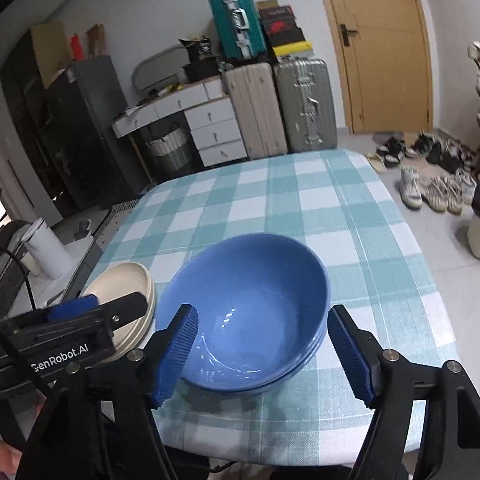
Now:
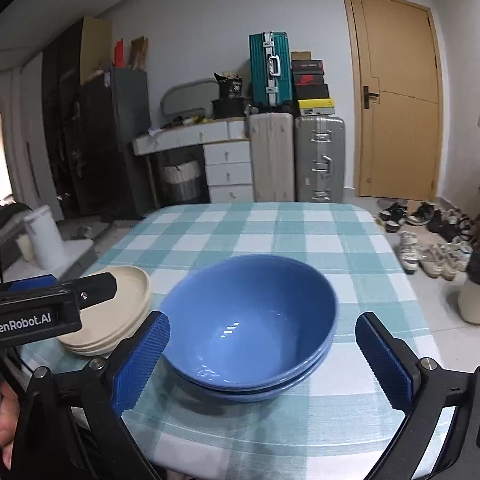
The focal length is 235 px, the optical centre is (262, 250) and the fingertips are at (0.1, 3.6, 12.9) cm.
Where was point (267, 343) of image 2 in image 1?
[268, 323]
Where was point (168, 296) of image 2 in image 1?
[169, 286]
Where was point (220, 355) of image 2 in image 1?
[225, 345]
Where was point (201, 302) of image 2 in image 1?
[198, 290]
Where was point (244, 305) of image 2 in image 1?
[238, 288]
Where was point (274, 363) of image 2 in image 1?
[279, 343]
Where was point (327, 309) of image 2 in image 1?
[320, 284]
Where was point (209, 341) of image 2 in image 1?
[212, 333]
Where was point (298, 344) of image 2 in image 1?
[300, 318]
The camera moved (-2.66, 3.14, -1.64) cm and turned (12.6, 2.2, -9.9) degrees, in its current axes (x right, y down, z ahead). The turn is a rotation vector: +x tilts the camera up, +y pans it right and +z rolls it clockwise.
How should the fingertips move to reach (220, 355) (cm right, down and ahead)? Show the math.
In image 1: (225, 345)
Lens distortion: too large to triangulate
Estimated depth ≈ 24.2 cm
Right of the camera ≈ -4.7 cm
Down from the camera ≈ 11.8 cm
From the fingertips = (right, down, depth) − fingertips = (-4.7, 11.8, 24.2) − (0.1, 3.6, 12.9) = (-4.8, 8.2, 11.3) cm
Would the fingertips close on that exact spot? no
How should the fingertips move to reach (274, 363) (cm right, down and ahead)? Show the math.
In image 1: (279, 343)
Lens distortion: too large to triangulate
Estimated depth ≈ 23.8 cm
Right of the camera ≈ 1.3 cm
Down from the camera ≈ 12.5 cm
From the fingertips = (right, down, depth) − fingertips = (1.3, 12.5, 23.8) − (0.1, 3.6, 12.9) = (1.2, 8.9, 10.9) cm
Would the fingertips close on that exact spot? no
